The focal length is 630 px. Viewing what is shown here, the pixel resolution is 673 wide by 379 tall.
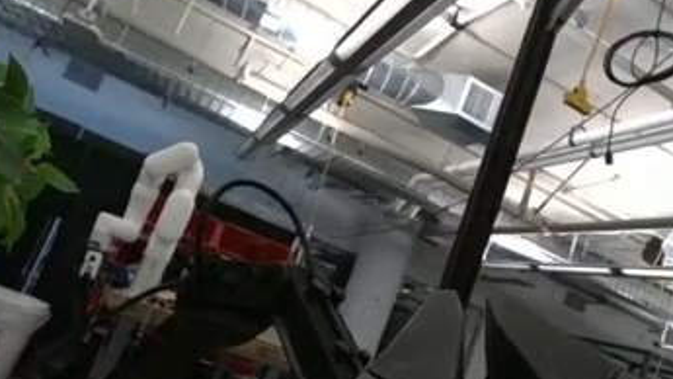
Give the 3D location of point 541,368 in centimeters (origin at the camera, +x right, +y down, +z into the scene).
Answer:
(2.5, 2.2, 7.4)

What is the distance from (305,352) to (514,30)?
332.2 cm

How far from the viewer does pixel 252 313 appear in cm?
53.6

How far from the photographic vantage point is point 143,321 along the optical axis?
2.433m

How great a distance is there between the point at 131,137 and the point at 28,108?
500.7 centimetres

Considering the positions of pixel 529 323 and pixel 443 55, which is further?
pixel 443 55

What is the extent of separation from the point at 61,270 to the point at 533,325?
5108 mm

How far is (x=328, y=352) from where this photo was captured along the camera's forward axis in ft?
1.515

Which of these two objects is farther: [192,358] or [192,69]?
[192,69]

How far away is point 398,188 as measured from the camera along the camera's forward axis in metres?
5.131

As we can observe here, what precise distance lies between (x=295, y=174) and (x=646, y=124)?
3.005 m

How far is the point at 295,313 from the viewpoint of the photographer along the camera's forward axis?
0.504 m

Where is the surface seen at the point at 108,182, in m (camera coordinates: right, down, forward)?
(-1.678, -0.045, 4.951)

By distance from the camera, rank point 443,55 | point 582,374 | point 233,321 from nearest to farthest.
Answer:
point 582,374 < point 233,321 < point 443,55

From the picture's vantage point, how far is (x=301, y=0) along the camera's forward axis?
4.044 m

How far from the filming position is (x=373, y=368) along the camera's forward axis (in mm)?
75

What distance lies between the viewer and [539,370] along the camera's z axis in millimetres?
74

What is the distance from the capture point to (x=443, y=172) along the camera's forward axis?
4846 millimetres

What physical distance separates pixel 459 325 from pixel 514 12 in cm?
354.3

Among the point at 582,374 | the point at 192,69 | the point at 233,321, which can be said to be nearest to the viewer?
the point at 582,374

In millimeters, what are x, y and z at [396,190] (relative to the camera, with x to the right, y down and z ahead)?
(507, 10, 5182)

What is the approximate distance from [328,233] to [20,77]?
4.953 meters

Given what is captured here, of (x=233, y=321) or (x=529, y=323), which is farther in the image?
(x=233, y=321)
